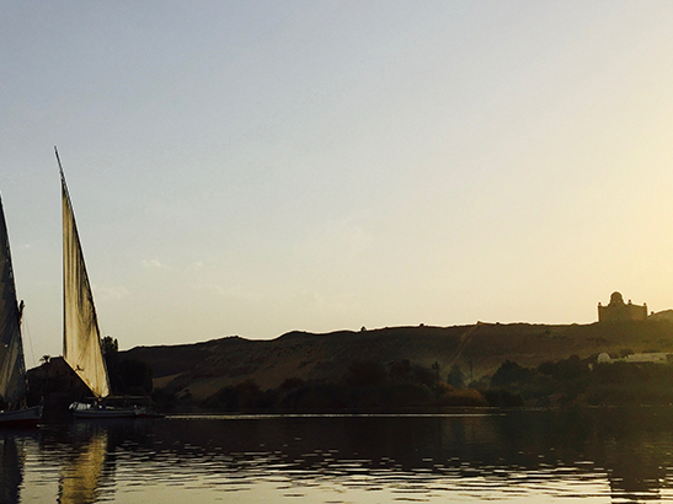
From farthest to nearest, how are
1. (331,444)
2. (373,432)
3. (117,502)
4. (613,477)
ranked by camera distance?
(373,432) > (331,444) > (613,477) > (117,502)

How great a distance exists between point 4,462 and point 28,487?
1174cm

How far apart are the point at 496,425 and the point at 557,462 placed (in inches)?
1381

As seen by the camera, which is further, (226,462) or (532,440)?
(532,440)

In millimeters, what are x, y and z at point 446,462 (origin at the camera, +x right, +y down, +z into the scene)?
(4296, 8301, 36604)

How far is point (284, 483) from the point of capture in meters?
29.3

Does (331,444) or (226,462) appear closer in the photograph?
(226,462)

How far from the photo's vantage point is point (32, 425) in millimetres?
76499

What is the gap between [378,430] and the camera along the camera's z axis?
65760 millimetres

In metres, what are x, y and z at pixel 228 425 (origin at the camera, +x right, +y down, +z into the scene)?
(-9.34, 15.00, 79.35)

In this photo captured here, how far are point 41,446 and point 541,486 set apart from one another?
33.1 meters

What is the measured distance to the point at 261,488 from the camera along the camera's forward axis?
91.5 ft

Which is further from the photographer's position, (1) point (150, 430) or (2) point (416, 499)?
(1) point (150, 430)

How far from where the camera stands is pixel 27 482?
29859mm

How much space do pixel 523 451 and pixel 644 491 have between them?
53.4 feet

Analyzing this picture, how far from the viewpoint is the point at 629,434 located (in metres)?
56.4

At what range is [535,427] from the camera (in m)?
69.0

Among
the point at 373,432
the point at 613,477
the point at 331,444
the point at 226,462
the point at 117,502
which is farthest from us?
the point at 373,432

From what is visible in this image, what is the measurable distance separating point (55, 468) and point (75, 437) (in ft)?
99.9

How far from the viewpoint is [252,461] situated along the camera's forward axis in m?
38.4

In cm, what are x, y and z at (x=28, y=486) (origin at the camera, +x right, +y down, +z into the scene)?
(-965, 736, 2863)

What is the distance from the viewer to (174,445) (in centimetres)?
5099

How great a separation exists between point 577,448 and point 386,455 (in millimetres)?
10078
